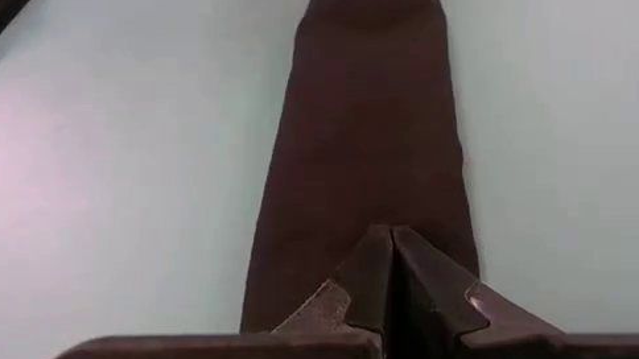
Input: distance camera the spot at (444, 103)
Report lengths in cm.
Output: It's about 15.3 centimetres away.
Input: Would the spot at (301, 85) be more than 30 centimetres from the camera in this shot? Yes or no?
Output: no
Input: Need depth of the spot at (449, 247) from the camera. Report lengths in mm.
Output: Close to 122 millimetres.
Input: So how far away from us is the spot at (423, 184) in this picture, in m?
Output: The depth is 0.139 metres.
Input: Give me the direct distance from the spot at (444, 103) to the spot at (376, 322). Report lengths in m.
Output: Around 0.110 metres.
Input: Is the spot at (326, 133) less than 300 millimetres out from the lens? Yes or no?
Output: yes
